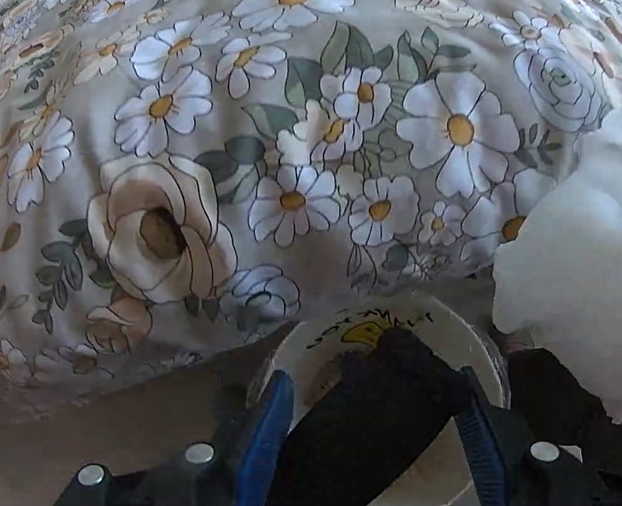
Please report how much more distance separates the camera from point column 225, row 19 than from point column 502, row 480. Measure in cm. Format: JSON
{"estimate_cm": 17.0}
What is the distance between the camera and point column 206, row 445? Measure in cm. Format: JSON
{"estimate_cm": 7.9}
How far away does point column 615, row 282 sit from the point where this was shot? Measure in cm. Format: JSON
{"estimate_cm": 8.5}
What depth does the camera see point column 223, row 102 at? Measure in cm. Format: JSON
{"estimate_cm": 19.9}
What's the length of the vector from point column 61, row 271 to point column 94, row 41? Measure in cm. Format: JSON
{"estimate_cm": 19.0}
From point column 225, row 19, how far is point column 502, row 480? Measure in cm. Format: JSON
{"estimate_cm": 29.1}
